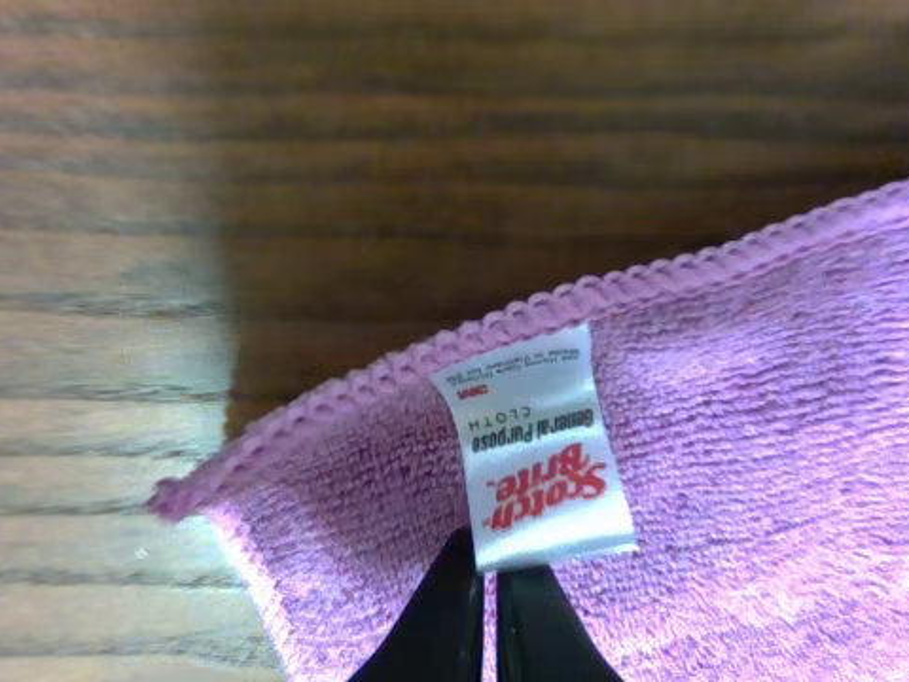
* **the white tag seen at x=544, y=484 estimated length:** 2.8cm
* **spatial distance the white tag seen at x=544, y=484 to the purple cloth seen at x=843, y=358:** 4.6cm
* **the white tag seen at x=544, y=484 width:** 1.9cm
